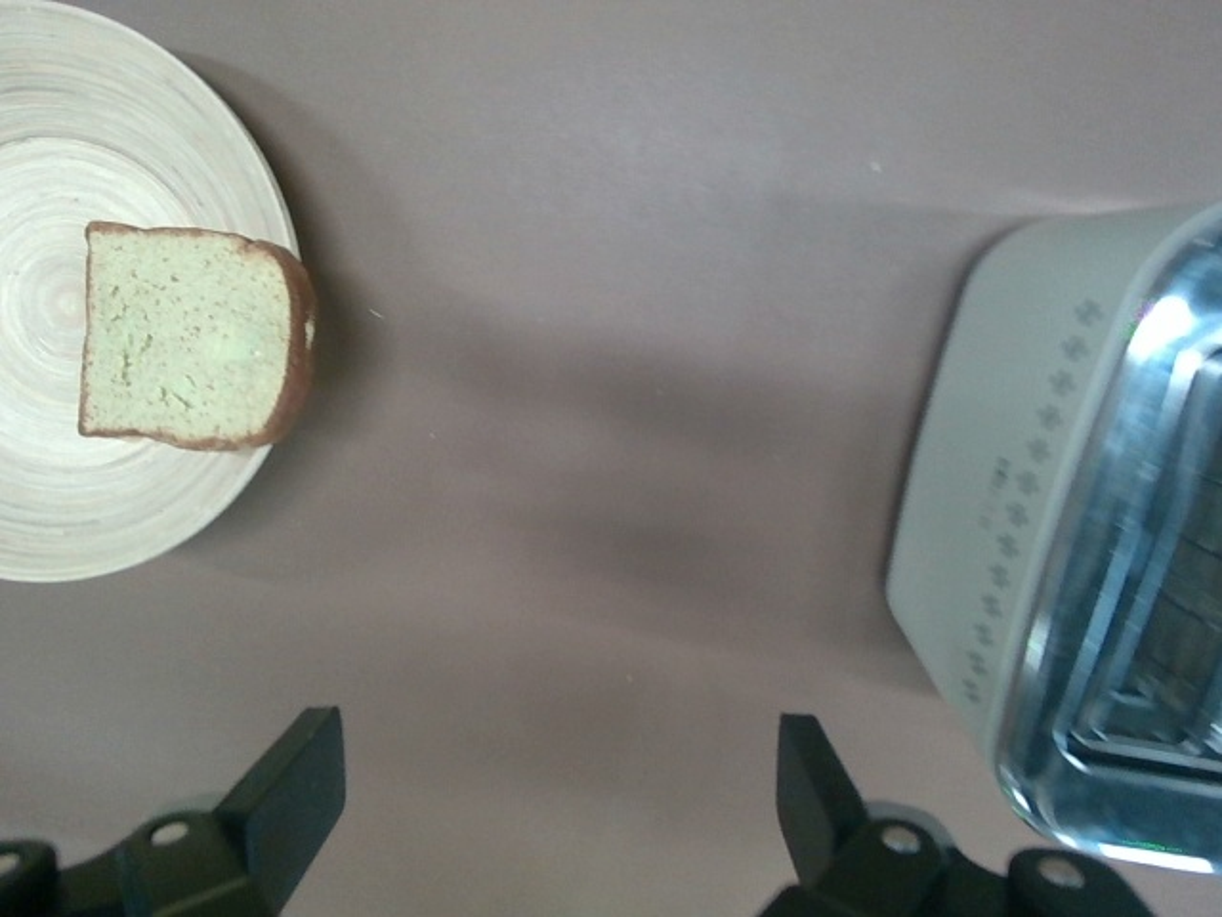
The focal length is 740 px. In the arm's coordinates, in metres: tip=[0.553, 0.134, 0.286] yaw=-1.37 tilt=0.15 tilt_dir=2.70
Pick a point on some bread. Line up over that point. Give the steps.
Bread: at (197, 362)
Where the gripper would land: (636, 446)
Error right in the picture ≈ -0.235 m
Error up in the picture ≈ 0.058 m
Picture right, in the arm's axes = (cos(yaw), sin(yaw)) = (cos(-1.37), sin(-1.37)) = (0.199, -0.980)
Picture up, in the arm's axes = (-sin(yaw), cos(yaw)) = (0.980, 0.199)
Move = error right · picture right + error up · picture up = -0.235 · (0.199, -0.980) + 0.058 · (0.980, 0.199) = (0.010, 0.242) m
Goal = tip + move = (0.553, 0.134) + (0.010, 0.242) = (0.563, 0.376) m
Distance to move = √(0.010² + 0.242²) = 0.242 m
Lined up to begin with (within 0.02 m)? 0.242 ≥ 0.02, so no
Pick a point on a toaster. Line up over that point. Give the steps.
Toaster: at (1054, 572)
Where the gripper would land: (636, 446)
Error right in the picture ≈ 0.159 m
Error up in the picture ≈ -0.006 m
Picture right, in the arm's axes = (cos(yaw), sin(yaw)) = (cos(-1.37), sin(-1.37)) = (0.199, -0.980)
Picture up, in the arm's axes = (-sin(yaw), cos(yaw)) = (0.980, 0.199)
Move = error right · picture right + error up · picture up = 0.159 · (0.199, -0.980) + (-0.006) · (0.980, 0.199) = (0.026, -0.157) m
Goal = tip + move = (0.553, 0.134) + (0.026, -0.157) = (0.579, -0.023) m
Distance to move = √(0.026² + (-0.157)²) = 0.159 m
Lined up to begin with (within 0.02 m)? 0.159 ≥ 0.02, so no
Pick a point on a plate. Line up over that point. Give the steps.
Plate: at (111, 132)
Where the gripper would land: (636, 446)
Error right in the picture ≈ -0.286 m
Error up in the picture ≈ 0.180 m
Picture right, in the arm's axes = (cos(yaw), sin(yaw)) = (cos(-1.37), sin(-1.37)) = (0.199, -0.980)
Picture up, in the arm's axes = (-sin(yaw), cos(yaw)) = (0.980, 0.199)
Move = error right · picture right + error up · picture up = -0.286 · (0.199, -0.980) + 0.180 · (0.980, 0.199) = (0.119, 0.316) m
Goal = tip + move = (0.553, 0.134) + (0.119, 0.316) = (0.672, 0.450) m
Distance to move = √(0.119² + 0.316²) = 0.338 m
Lined up to begin with (within 0.02 m)? 0.338 ≥ 0.02, so no
